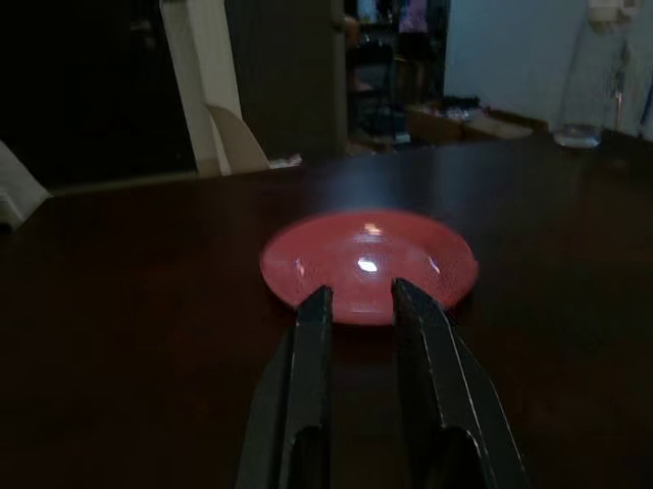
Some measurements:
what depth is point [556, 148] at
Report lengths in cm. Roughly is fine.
68cm
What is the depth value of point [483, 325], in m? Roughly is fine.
0.32m
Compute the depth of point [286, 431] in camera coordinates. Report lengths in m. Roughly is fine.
0.07m
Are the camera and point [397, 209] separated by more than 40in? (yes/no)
no
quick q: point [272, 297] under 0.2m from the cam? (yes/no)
no
